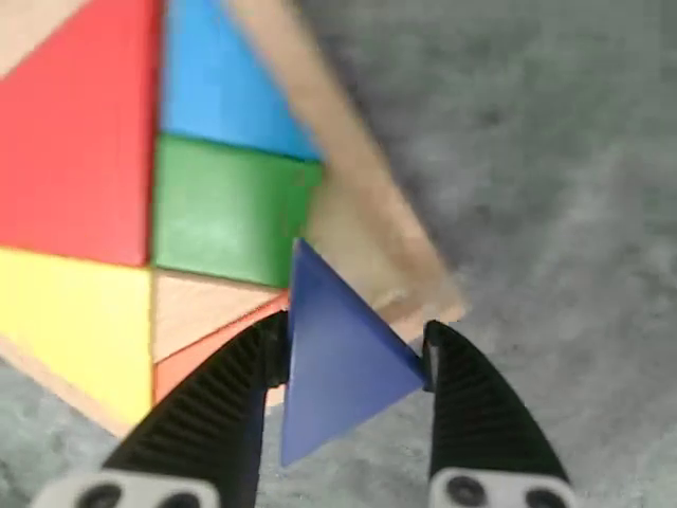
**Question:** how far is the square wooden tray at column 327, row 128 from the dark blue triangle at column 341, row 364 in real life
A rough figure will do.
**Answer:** 6 cm

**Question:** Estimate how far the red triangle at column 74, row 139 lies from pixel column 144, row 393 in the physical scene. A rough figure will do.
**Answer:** 9 cm

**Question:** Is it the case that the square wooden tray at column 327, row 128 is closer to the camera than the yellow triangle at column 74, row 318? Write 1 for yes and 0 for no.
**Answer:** 1

